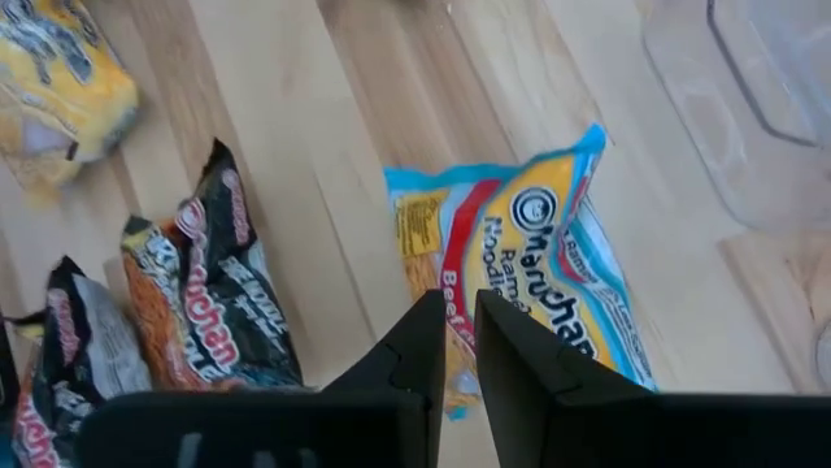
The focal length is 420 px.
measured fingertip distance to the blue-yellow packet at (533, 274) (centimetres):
9.8
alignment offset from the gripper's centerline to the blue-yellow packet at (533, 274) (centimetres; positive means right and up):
[4.4, -3.0]
